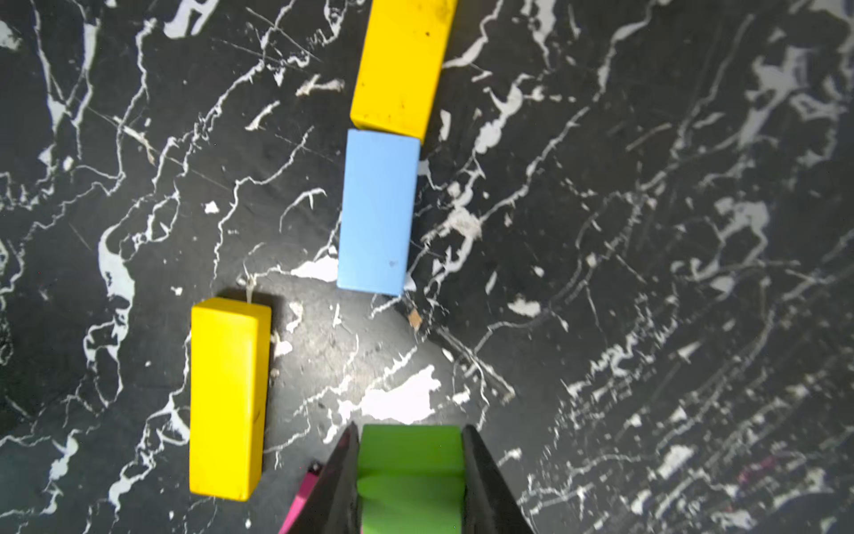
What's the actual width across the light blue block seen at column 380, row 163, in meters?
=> 0.028 meters.
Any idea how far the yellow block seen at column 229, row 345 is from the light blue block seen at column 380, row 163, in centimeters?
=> 9.9 centimeters.
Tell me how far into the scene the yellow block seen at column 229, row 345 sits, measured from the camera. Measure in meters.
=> 0.133 meters.
